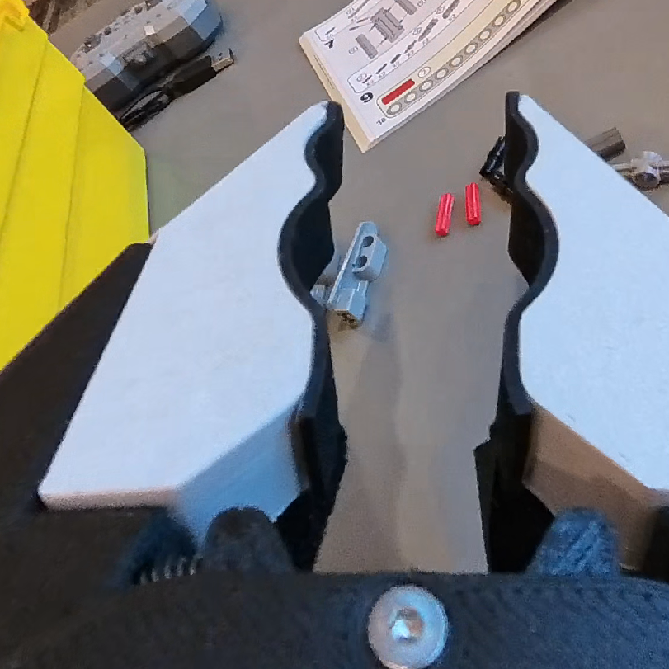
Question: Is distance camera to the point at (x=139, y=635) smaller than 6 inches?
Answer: yes

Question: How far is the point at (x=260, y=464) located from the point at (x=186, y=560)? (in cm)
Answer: roughly 1.1 centimeters

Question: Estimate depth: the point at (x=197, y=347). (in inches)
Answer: roughly 3.3 inches

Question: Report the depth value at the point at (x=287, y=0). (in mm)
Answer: roughly 387 millimeters

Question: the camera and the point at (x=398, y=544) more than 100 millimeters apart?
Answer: yes

